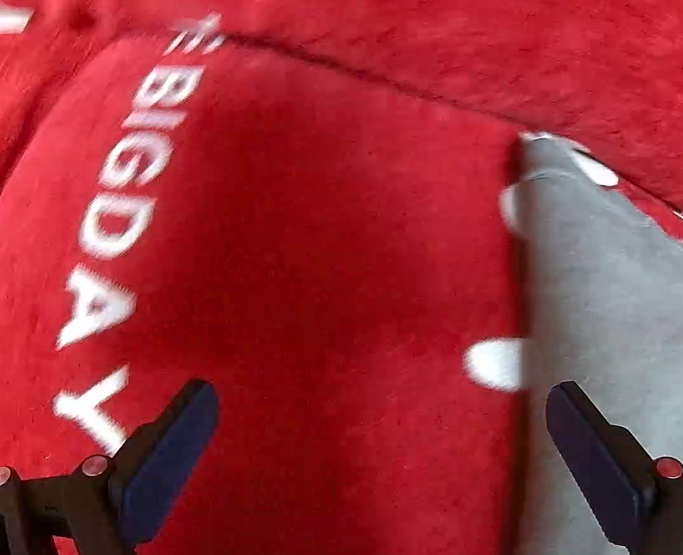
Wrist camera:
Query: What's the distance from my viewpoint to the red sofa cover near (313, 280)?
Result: 15.6 cm
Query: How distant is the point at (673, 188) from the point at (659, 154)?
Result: 4.6 cm
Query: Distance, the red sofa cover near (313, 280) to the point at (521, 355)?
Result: 9.9 cm
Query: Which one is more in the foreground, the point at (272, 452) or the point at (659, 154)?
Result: the point at (272, 452)
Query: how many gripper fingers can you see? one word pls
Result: Two
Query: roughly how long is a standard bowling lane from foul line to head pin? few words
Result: About 60 feet (18 m)
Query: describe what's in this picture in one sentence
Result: A gripper is over fuzzy red fabric with white lettering reading BIG DAY and some white spots, with grey cloth on the right.
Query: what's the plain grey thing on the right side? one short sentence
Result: It looks like a piece of grey cloth.
